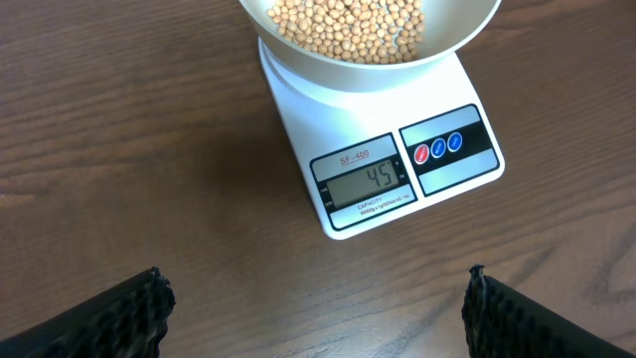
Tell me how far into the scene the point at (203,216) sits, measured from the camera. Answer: 0.245 meters.
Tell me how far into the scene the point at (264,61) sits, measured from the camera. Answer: 0.254 meters.
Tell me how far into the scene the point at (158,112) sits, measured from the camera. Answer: 0.262 meters.
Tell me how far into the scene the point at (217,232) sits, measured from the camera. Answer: 0.243 meters.
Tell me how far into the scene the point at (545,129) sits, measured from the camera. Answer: 0.275 meters.
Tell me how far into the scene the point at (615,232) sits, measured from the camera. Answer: 0.257 meters.
